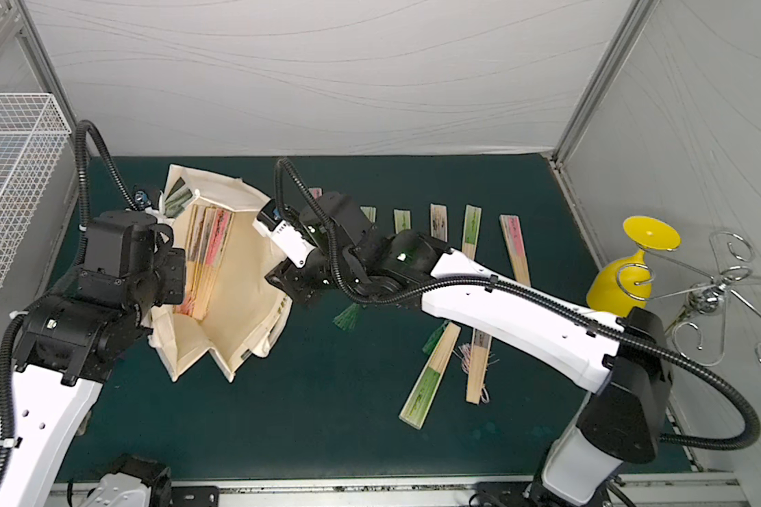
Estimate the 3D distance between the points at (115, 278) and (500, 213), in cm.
89.0
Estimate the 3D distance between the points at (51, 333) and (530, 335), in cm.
43.8
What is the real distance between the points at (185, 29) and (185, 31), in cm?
0.3
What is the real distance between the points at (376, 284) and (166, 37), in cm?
72.5
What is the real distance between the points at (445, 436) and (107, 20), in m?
0.983
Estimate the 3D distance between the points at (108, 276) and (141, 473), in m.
0.327
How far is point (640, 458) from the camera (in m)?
0.463
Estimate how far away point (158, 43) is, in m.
1.023
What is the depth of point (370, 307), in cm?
55.6
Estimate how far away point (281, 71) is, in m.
1.061
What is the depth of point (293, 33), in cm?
99.3
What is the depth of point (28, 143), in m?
0.706
